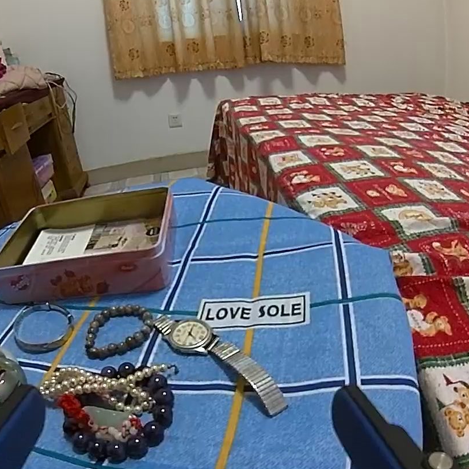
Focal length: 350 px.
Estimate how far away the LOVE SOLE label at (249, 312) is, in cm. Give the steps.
True size ≈ 9.6 cm
Opposite edges: (198, 316), (308, 308)
Apparent size = √((308 − 198)² + (316 − 308)²) = 110 px
Distance = focal length × true size ÷ apparent size = 350 × 9.6 ÷ 110 = 30.5 cm
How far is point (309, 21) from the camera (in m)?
1.660
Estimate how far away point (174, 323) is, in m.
0.308
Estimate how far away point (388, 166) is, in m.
0.528
